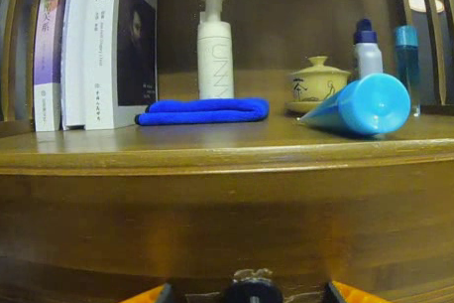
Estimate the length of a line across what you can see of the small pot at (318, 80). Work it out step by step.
Real size: about 6.9 cm
Opposite edges: (290, 78), (348, 78)
Apparent size = 348 - 290 = 58 px
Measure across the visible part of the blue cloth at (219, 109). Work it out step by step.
Real size: about 13.4 cm
Opposite edges: (141, 113), (268, 108)
Apparent size = sqrt((268 - 141)^2 + (113 - 108)^2) = 127 px
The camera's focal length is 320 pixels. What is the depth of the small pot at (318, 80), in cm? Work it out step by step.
Distance = focal length * real size / apparent size = 320 * 6.9 / 58 = 38.1 cm
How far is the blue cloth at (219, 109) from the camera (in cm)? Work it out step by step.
Distance = focal length * real size / apparent size = 320 * 13.4 / 127 = 33.8 cm
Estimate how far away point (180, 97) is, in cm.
47.5
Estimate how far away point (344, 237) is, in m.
0.136
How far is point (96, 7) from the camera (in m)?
0.288
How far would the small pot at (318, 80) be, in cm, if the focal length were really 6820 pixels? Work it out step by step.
Distance = focal length * real size / apparent size = 6820 * 6.9 / 58 = 811.3 cm
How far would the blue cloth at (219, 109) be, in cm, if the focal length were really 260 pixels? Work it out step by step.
Distance = focal length * real size / apparent size = 260 * 13.4 / 127 = 27.4 cm
